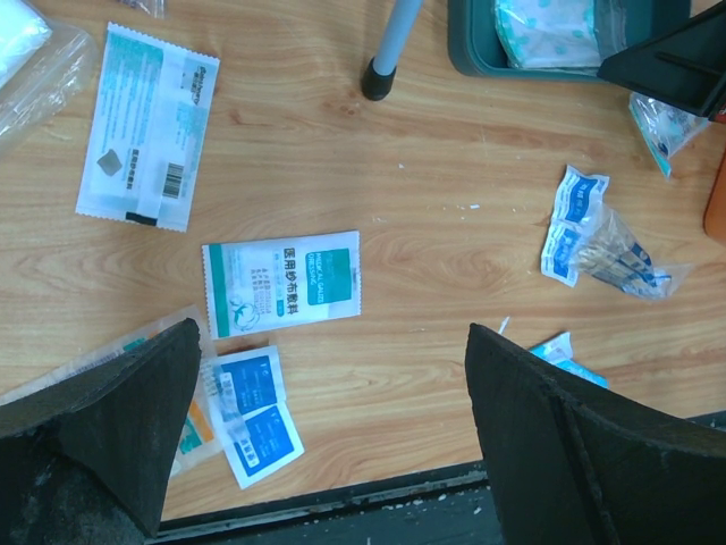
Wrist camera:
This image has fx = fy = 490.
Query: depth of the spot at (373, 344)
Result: 356 millimeters
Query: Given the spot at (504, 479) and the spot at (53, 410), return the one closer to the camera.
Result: The spot at (53, 410)
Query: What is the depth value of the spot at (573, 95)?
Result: 400 millimeters
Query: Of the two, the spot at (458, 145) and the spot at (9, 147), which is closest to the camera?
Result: The spot at (9, 147)
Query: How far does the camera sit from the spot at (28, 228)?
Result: 251 millimeters
